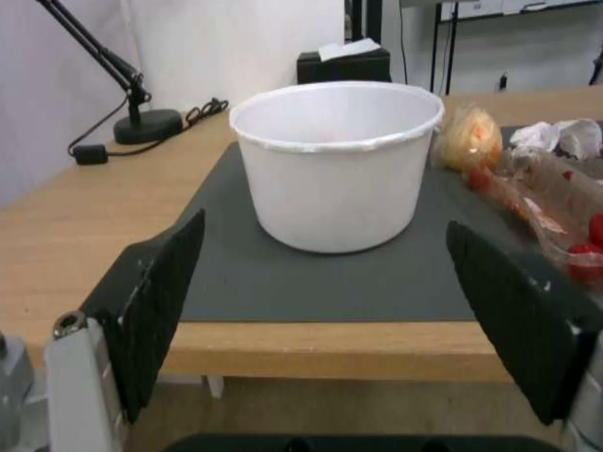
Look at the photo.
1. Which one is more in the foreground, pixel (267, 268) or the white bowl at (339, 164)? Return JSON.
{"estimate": "white bowl at (339, 164)"}
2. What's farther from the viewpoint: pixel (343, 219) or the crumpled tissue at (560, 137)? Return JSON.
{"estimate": "crumpled tissue at (560, 137)"}
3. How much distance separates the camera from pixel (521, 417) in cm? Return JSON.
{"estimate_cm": 99.7}
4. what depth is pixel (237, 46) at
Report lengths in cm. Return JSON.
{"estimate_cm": 79.4}
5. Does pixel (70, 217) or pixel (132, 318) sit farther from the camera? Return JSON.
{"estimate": "pixel (70, 217)"}
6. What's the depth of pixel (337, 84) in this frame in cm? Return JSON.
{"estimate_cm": 44.2}
